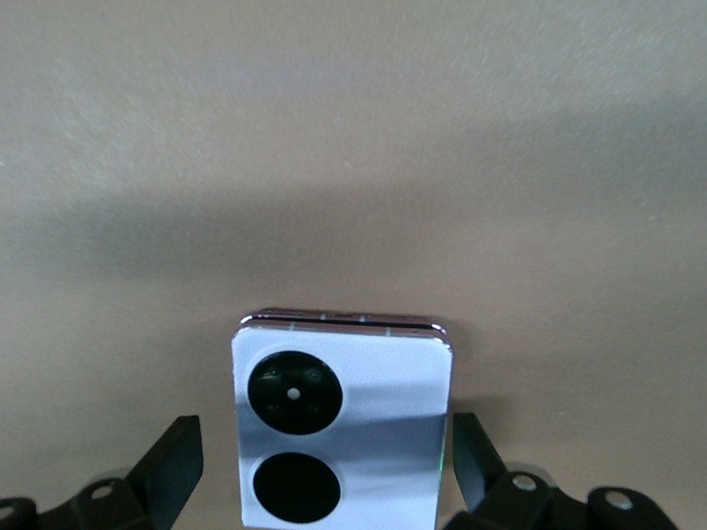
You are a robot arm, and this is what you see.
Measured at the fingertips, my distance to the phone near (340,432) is 2.2 centimeters.
